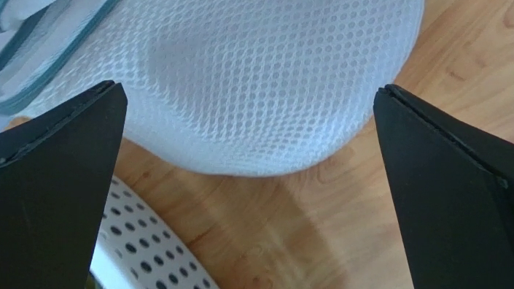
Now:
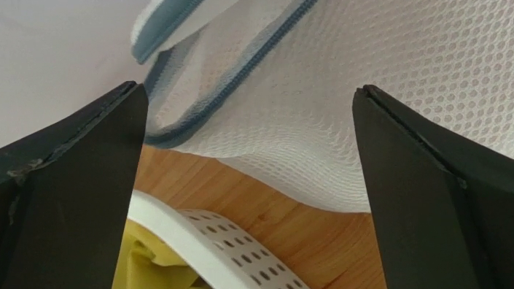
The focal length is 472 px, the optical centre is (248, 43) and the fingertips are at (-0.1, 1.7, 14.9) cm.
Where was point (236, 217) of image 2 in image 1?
[124, 173]
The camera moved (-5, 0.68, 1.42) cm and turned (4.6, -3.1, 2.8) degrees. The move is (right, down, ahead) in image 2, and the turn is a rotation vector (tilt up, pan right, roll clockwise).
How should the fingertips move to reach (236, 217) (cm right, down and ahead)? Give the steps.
Match in image 1: (124, 173)
Lens distortion: small
Corrected for the turn = (124, 173) rotated by (-4.6, 3.1, -2.8) degrees = (156, 218)
Disparity in x = 156 - 236 = -80 px
Pixels from centre = 156 - 248 = -92 px
Depth = (focal length * move right - pixels from centre * move ahead) / disparity = (472 * (-5) - (-92) * 1.42) / (-80) = (-2360 - (-130.64)) / (-80) = -2229.36 / (-80) = 27.9 cm
Right of the camera = (x - centre x) * depth / focal length = (236 - 248) * 27.9 / 472 = -0.7 cm
Down from the camera = (y - centre y) * depth / focal length = (217 - 43) * 27.9 / 472 = 10.3 cm
From the fingertips = (right, down, depth) - fingertips = (-0.7, 10.3, 27.9) - (-0.1, 1.7, 14.9) = (-0.6, 8.6, 13.0) cm
Between the fingers? no
